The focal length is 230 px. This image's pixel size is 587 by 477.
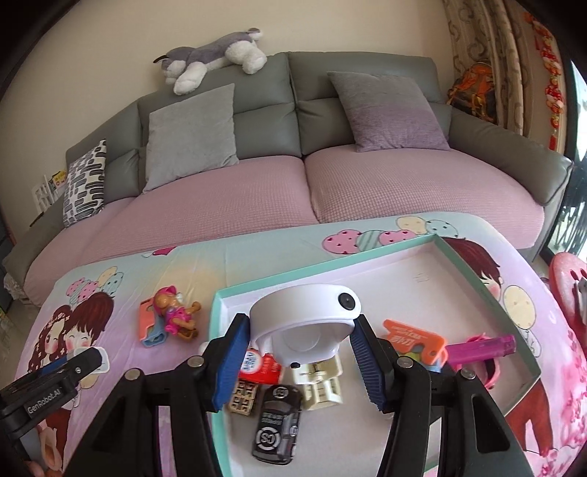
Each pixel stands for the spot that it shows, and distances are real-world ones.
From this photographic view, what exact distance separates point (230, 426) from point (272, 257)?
0.23 m

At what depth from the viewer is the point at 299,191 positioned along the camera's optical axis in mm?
536

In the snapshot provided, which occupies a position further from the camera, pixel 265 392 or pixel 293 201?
pixel 293 201

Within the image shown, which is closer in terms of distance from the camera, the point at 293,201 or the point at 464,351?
the point at 464,351

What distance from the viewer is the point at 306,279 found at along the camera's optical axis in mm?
258

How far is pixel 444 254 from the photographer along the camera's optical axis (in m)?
0.25

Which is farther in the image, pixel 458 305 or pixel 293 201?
pixel 293 201

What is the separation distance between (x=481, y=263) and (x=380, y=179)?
30.9 centimetres

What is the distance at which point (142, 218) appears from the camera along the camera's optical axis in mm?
524

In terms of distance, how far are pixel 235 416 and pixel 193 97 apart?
102.0 centimetres

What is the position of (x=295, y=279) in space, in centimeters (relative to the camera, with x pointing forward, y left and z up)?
(25.5, 0.3, -2.3)

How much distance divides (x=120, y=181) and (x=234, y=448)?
119.7 centimetres

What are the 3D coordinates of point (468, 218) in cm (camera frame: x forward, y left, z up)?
(32.8, -31.8, 7.6)

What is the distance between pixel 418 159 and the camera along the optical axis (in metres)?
0.57

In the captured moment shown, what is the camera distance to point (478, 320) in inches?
7.26

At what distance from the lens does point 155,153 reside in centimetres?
66.7

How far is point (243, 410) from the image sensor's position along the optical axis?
0.499 ft

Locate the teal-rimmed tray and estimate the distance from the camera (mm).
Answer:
(488, 290), 179 mm
